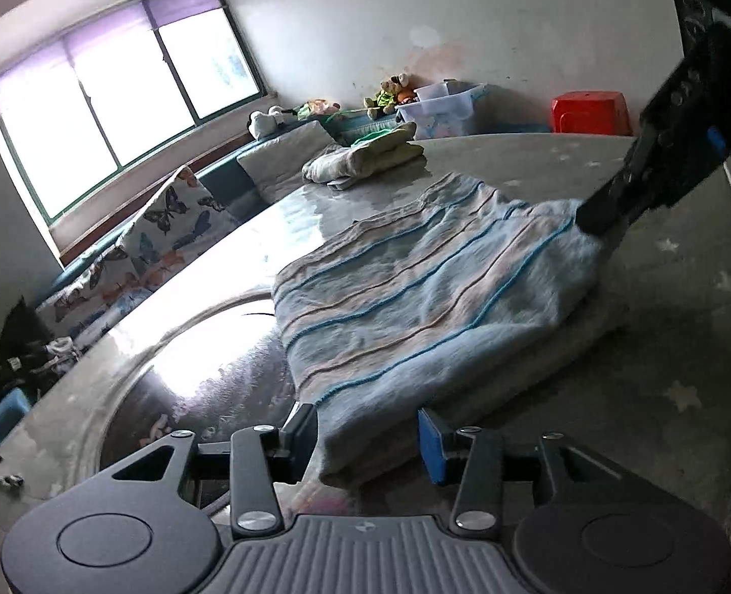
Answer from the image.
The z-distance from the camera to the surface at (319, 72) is 240.4 centimeters.
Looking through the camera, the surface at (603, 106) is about 109.1 centimeters away.
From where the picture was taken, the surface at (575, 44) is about 123.3 centimeters away.
